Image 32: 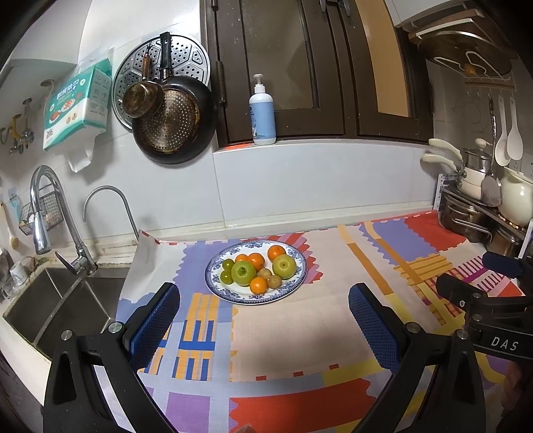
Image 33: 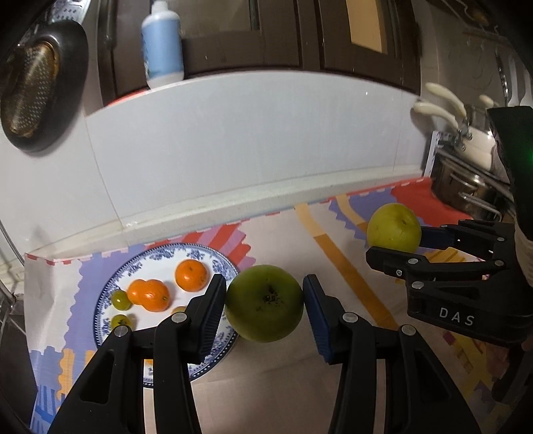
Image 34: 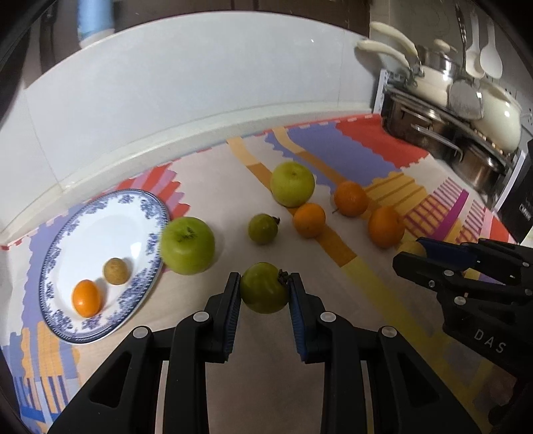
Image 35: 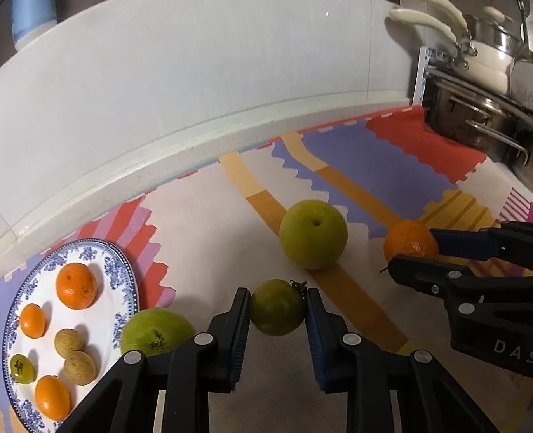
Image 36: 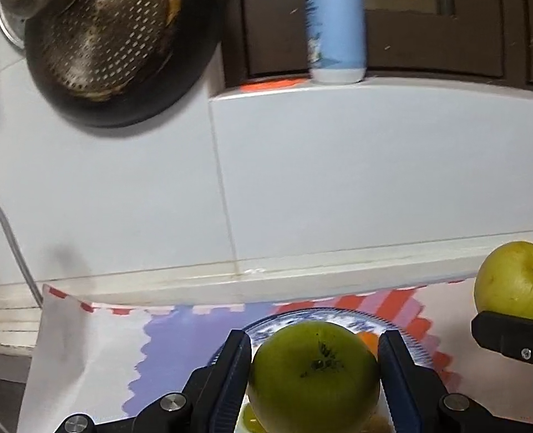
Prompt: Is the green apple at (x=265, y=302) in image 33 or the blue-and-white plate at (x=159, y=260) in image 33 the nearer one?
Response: green apple

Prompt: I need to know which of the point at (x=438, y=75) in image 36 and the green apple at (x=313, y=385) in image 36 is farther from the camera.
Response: point at (x=438, y=75) in image 36

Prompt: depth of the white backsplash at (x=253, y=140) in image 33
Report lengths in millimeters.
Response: 292

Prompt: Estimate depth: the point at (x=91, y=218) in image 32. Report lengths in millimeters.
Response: 517

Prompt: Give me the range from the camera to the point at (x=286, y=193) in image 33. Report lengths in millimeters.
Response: 348

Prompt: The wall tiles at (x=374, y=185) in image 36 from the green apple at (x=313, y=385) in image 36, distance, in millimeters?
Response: 291

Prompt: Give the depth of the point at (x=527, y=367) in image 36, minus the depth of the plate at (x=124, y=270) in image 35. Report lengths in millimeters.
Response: 65

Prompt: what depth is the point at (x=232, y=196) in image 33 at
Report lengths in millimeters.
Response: 335

